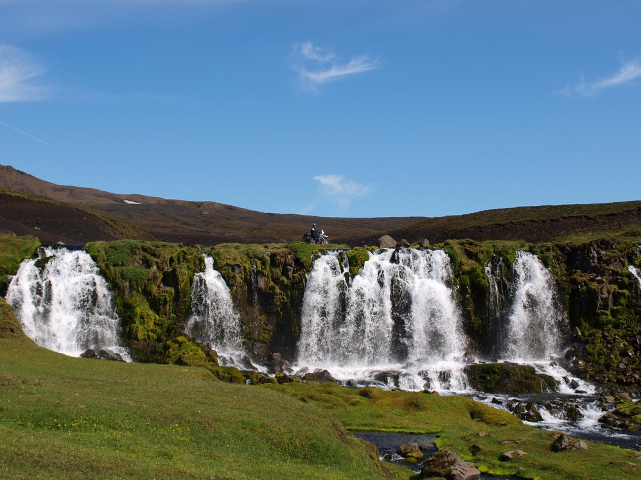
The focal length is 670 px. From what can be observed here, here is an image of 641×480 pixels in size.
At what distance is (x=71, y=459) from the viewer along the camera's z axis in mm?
18781

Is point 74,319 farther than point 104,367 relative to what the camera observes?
Yes

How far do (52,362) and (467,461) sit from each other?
23092 millimetres

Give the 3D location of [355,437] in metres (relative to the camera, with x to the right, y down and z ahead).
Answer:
(1.58, 8.92, 30.33)

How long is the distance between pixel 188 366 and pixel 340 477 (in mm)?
23533

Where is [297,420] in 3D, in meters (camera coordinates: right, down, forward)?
(-1.01, 7.77, 28.97)

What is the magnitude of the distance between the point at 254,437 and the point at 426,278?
35.8 metres

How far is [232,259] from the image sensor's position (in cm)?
5837

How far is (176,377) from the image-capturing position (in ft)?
121

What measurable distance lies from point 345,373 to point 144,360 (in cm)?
1534

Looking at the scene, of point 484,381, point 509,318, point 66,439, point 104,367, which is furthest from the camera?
point 509,318

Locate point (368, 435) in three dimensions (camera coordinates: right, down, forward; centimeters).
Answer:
(255, 1030, 3537)

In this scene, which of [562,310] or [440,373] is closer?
[440,373]

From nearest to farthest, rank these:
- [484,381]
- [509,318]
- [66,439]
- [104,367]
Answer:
1. [66,439]
2. [104,367]
3. [484,381]
4. [509,318]

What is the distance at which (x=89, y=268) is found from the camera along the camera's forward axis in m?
54.8

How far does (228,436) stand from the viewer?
25.4m

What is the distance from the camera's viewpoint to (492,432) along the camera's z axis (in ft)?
115

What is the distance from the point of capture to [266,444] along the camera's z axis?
2570 cm

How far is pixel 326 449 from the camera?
1043 inches

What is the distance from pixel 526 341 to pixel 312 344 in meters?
18.8

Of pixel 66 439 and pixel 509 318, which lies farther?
pixel 509 318

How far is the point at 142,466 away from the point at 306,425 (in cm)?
995

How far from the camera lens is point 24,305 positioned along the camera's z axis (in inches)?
2040
